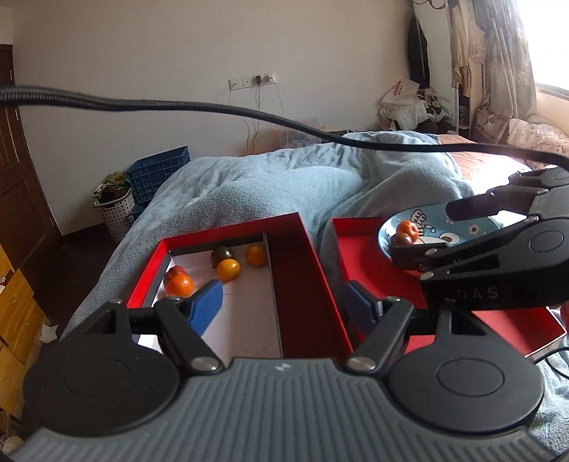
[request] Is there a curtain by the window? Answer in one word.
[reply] Yes
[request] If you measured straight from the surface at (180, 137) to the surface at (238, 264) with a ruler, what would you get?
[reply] roughly 1.79 metres
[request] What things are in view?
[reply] A black gripper, a red box with round fruit-like items, a patterned plate, a grey-blue blanket, a blue crate, a black cable, a curtain and a wooden door are in view.
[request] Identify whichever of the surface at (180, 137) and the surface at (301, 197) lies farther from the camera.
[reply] the surface at (180, 137)
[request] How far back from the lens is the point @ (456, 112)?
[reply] roughly 1.76 metres
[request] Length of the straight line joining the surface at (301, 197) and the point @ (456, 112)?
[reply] roughly 2.09 metres
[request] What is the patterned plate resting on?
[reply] The red box part on the right
